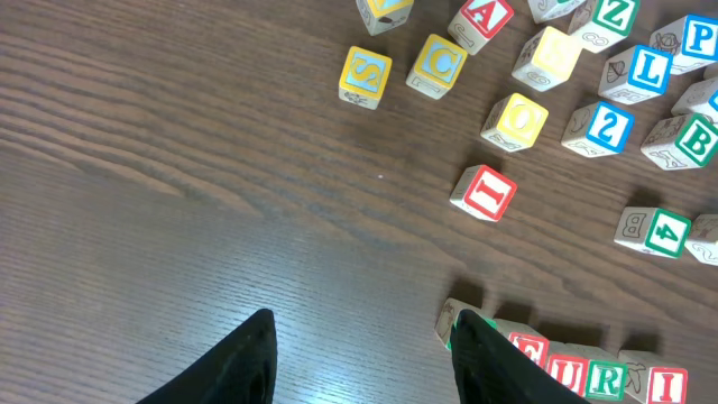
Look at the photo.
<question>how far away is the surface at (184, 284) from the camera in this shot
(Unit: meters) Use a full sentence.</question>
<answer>From the lens, the surface at (184, 284) is about 0.268m away.</answer>
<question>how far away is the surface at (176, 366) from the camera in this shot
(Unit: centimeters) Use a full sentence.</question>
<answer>The surface at (176, 366) appears at a camera distance of 26.9cm.</answer>
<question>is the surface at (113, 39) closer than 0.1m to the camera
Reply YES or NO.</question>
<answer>NO.</answer>
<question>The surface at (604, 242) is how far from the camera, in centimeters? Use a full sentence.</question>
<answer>Looking through the camera, the surface at (604, 242) is about 29.2cm away.</answer>
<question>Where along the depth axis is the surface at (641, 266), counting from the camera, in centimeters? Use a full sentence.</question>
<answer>The range from the camera to the surface at (641, 266) is 29.4cm.</answer>
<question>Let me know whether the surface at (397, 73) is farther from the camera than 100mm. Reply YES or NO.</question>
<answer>YES.</answer>
